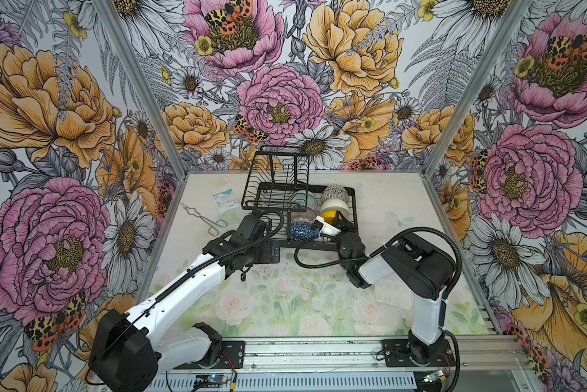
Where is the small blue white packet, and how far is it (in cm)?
(224, 200), 112.0 cm
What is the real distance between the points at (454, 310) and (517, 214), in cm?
35.7
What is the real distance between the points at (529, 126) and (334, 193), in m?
0.647
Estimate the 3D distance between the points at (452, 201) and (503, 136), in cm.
34.1
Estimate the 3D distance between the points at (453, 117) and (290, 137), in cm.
66.8
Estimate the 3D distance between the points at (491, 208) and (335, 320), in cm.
65.3
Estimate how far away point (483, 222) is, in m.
0.923
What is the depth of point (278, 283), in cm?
89.5
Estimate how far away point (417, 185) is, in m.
1.218
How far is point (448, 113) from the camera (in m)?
1.053
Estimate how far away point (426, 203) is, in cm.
114.5
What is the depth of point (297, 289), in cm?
88.4
